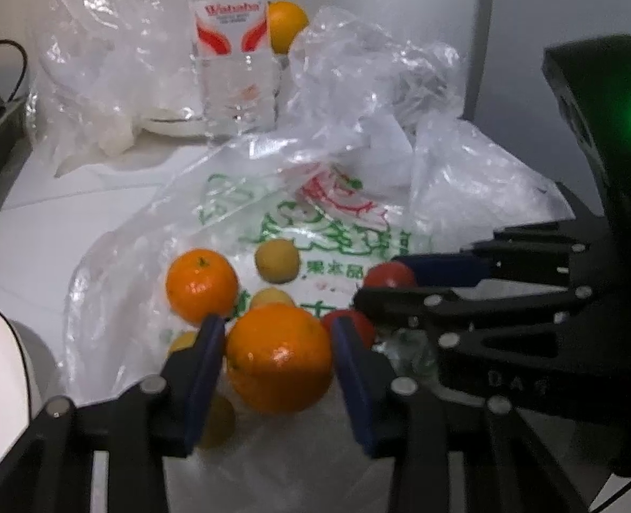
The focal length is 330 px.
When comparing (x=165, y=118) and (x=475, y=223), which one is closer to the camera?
(x=475, y=223)

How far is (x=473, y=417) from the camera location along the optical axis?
72 millimetres

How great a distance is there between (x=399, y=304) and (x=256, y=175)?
0.389ft

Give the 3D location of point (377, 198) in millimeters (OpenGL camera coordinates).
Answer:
(43, 40, -222)

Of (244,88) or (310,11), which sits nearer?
(244,88)

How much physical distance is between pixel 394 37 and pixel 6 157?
20.52 inches

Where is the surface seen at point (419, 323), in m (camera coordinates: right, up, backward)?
(0.045, -0.029, -0.133)

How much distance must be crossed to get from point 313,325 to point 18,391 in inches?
6.21

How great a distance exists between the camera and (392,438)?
67mm

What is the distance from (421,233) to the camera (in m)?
0.211

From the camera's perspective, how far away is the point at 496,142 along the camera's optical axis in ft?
1.739

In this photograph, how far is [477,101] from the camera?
0.532m

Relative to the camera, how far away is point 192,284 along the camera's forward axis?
0.496 feet

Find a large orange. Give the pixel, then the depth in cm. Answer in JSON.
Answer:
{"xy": [279, 358], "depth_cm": 10.8}

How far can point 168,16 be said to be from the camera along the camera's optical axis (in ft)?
0.701

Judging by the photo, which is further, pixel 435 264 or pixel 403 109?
pixel 403 109

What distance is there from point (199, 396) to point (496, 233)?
0.548 feet

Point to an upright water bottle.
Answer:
(233,37)

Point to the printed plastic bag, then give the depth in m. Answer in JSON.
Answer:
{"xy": [331, 229], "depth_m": 0.222}

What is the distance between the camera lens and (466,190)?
225 mm
